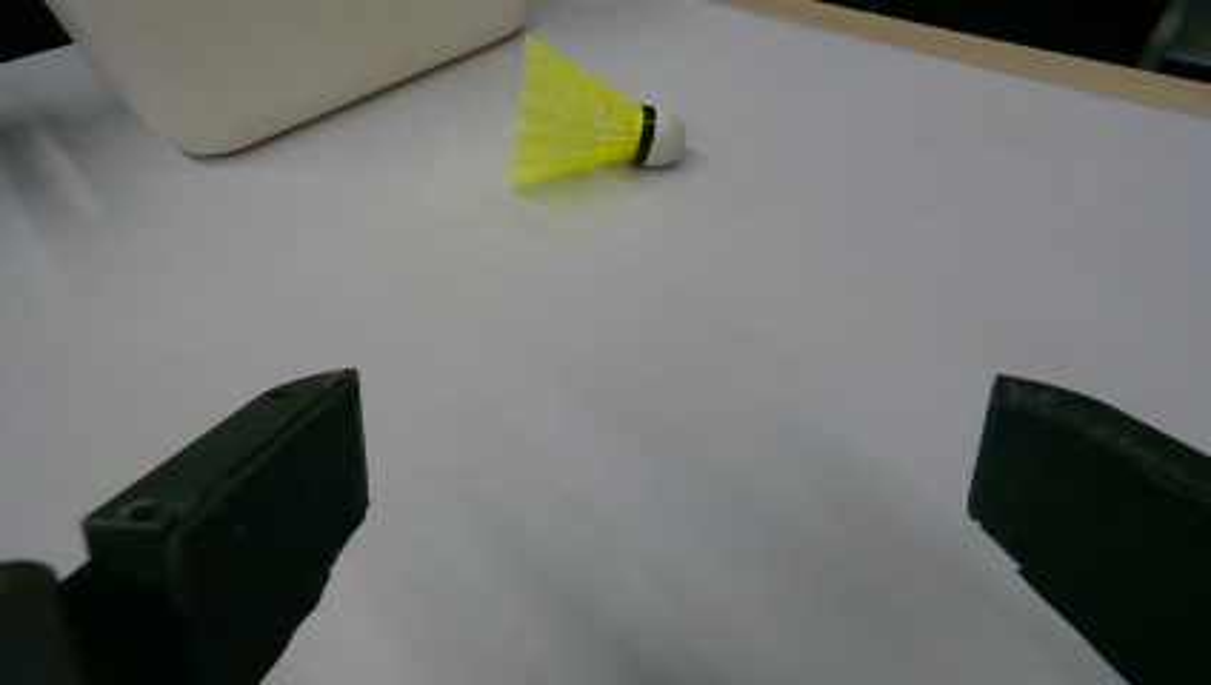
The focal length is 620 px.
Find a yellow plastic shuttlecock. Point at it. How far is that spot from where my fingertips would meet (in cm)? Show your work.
Where the fingertips would meet: pixel (653, 390), depth ≈ 11.2 cm
Yellow plastic shuttlecock: pixel (581, 127), depth ≈ 27.4 cm
Ahead = object depth - fingertip depth = 27.4 - 11.2 = 16.2 cm
Right of the fingertips ≈ -1.9 cm
Down from the fingertips ≈ -10.5 cm
Total distance = sqrt(ahead^2 + right^2 + down^2) = sqrt(16.2^2 + (-1.9)^2 + (-10.5)^2) = 19.4 cm
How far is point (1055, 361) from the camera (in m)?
0.19
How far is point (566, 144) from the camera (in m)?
0.27
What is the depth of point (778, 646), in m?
0.14
